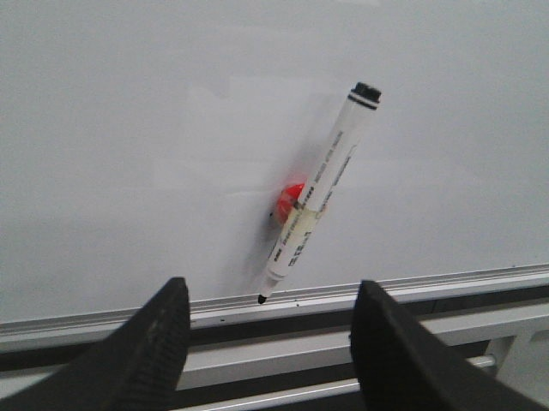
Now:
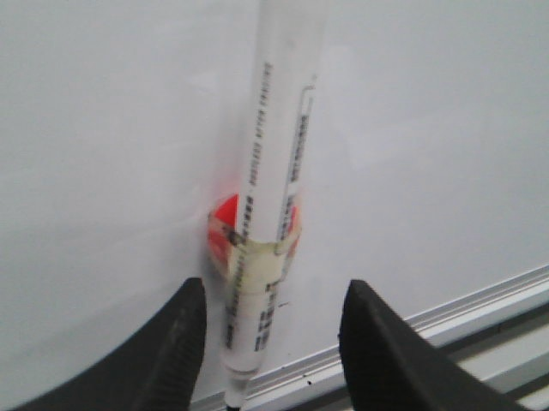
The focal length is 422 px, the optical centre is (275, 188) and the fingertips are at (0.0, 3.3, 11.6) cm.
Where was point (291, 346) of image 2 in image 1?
[294, 278]
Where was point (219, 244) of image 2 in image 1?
[284, 207]
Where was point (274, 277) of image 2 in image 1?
[310, 230]
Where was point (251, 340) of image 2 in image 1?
[289, 259]
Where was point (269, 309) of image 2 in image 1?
[302, 245]
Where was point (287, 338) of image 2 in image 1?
[295, 273]
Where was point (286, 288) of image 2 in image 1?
[310, 238]
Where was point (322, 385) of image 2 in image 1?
[304, 309]
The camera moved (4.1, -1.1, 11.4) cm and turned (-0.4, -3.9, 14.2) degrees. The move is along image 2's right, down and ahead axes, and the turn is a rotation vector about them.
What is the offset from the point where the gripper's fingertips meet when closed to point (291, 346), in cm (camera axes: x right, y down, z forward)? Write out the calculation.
Match in image 1: (294, 278)
Lens distortion: small
With the camera's turn undone = (294, 278) rotated by (0.4, 3.9, -14.2) degrees = (344, 265)
Disparity in y = 265 - 346 = -81 px
Pixels from centre = 265 - 188 = 77 px
Depth = (focal length × move down - pixels from centre × move ahead) / disparity = (422 × (-1.1) - 77 × 11.4) / (-81) = (-464.2 - 877.8) / (-81) = -1342 / (-81) = 16.6 cm
Right of the camera = (x - centre x) × depth / focal length = (291 - 275) × 16.6 / 422 = 0.6 cm
Down from the camera = (y - centre y) × depth / focal length = (346 - 188) × 16.6 / 422 = 6.2 cm
Offset = (right, down, depth) - fingertips = (0.6, 6.2, 16.6) - (0.0, 3.3, 11.6) = (0.6, 2.9, 5.0) cm
Between the fingers? no
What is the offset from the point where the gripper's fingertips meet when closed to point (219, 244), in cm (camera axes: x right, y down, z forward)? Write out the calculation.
Match in image 1: (284, 207)
Lens distortion: small
With the camera's turn undone = (284, 207) rotated by (0.4, 3.9, -14.2) degrees = (317, 198)
Disparity in x = 317 - 219 = 98 px
Pixels from centre = 317 - 275 = 42 px
Depth = (focal length × move right - pixels from centre × move ahead) / disparity = (422 × 4.1 - 42 × 11.4) / 98 = (1730.2 - 478.8) / 98 = 1251.4 / 98 = 12.8 cm
Right of the camera = (x - centre x) × depth / focal length = (219 - 275) × 12.8 / 422 = -1.7 cm
Down from the camera = (y - centre y) × depth / focal length = (244 - 188) × 12.8 / 422 = 1.7 cm
Offset = (right, down, depth) - fingertips = (-1.7, 1.7, 12.8) - (0.0, 3.3, 11.6) = (-1.7, -1.6, 1.2) cm
Between the fingers? no
